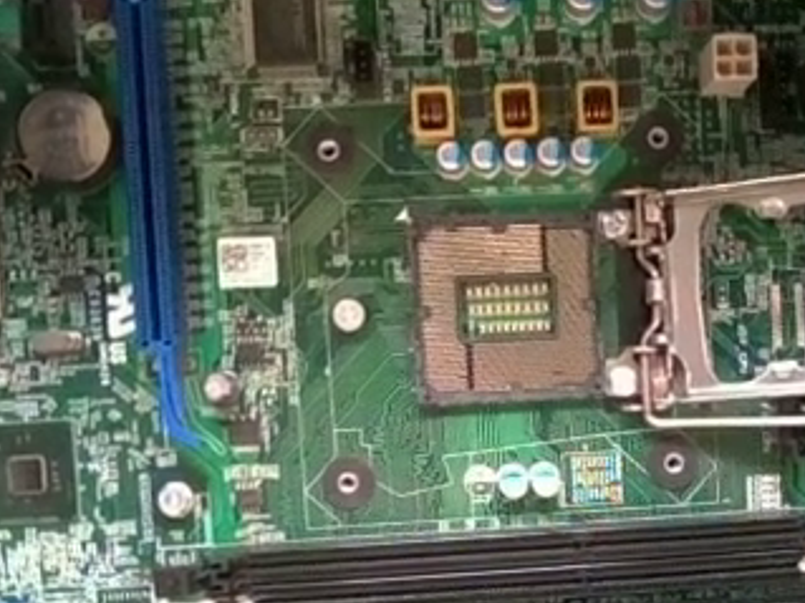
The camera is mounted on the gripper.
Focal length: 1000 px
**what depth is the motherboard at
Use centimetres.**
~22.8 centimeters.

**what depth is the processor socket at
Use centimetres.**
~22.8 centimeters.

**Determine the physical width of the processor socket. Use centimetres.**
~4.0 centimeters.

